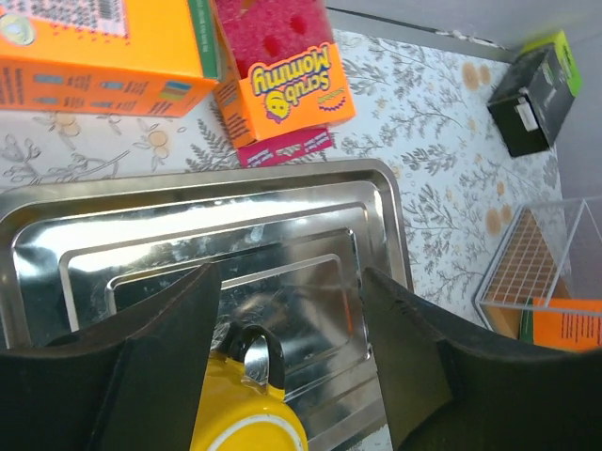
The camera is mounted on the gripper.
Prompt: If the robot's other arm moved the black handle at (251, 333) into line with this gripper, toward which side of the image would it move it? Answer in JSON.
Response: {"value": "right"}

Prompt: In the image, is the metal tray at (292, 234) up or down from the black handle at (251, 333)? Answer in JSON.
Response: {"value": "up"}

